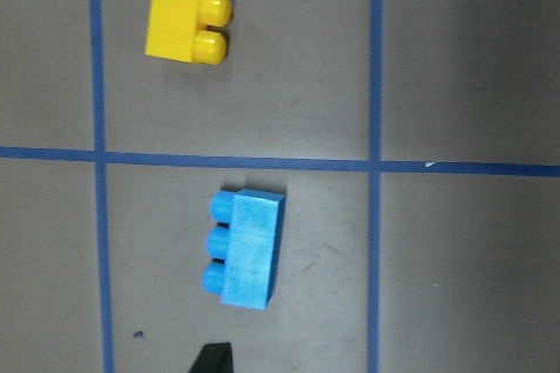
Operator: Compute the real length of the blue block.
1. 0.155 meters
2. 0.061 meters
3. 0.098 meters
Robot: 3. 0.098 meters
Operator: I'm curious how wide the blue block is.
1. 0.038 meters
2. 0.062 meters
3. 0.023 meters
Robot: 2. 0.062 meters
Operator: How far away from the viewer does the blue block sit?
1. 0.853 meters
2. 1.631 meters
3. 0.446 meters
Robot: 3. 0.446 meters
